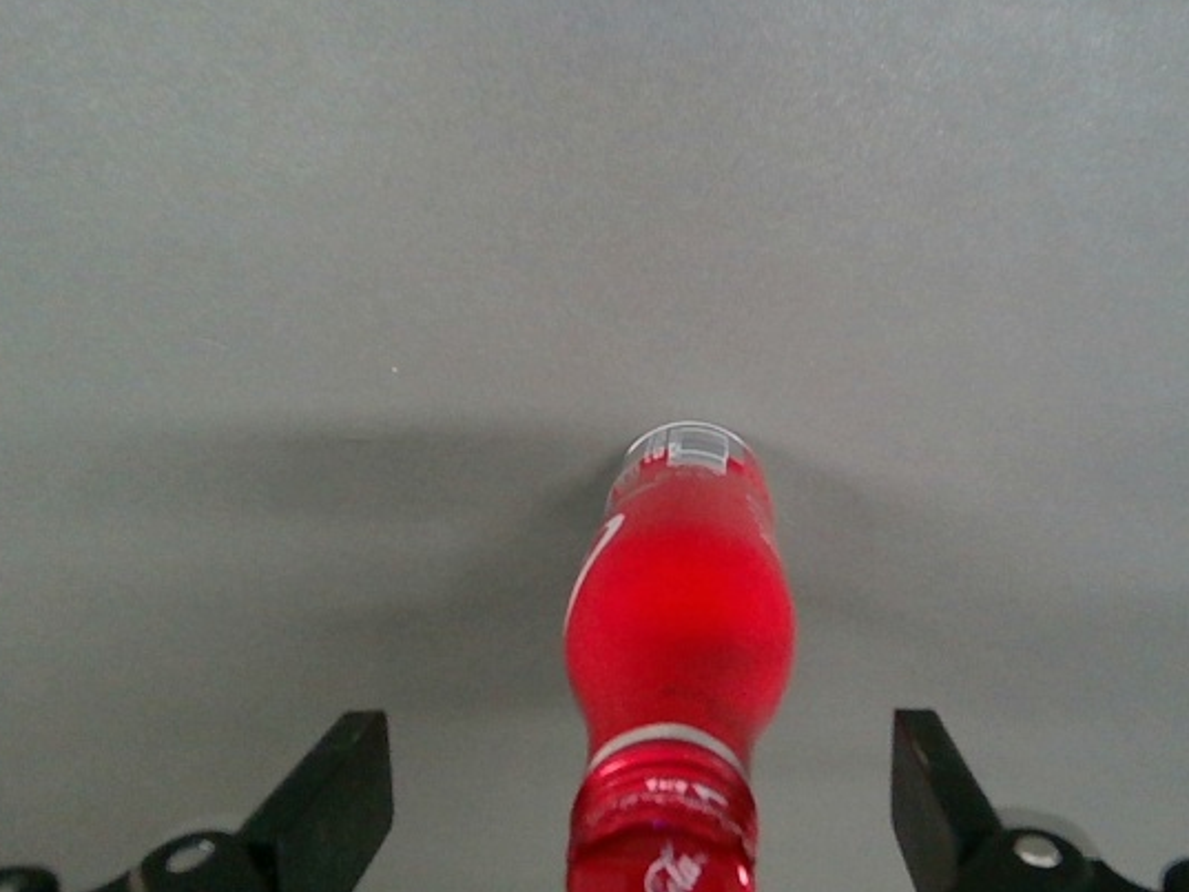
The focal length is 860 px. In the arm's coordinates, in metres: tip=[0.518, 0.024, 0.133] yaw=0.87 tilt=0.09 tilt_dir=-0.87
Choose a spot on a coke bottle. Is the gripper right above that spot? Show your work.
Coke bottle: at (676, 654)
Spot straight below the gripper: (631, 725)
Offset right in the image: about 0.008 m
Offset up in the image: about 0.016 m
Image right, in the arm's axes = (cos(yaw), sin(yaw)) = (cos(0.87), sin(0.87)) = (0.645, 0.764)
Image up, in the arm's axes = (-sin(yaw), cos(yaw)) = (-0.764, 0.645)
Move = offset right * image right + offset up * image up = 0.008 * (0.645, 0.764) + 0.016 * (-0.764, 0.645) = (-0.007, 0.016) m
Target = tip + move = (0.518, 0.024) + (-0.007, 0.016) = (0.511, 0.040) m
Length of the move = sqrt((-0.007)^2 + 0.016^2) = 0.017 m
Lined up (within 0.02 m)? 0.017 < 0.02, so yes
